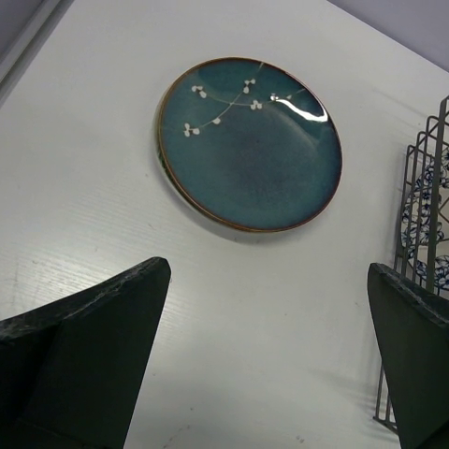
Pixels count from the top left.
**The teal plate at [251, 142] sideways from the fingers: how far?**
left: 31 mm

**Checking: how far is the teal plate at [251, 142] from my camera right now?**
approx. 429 mm

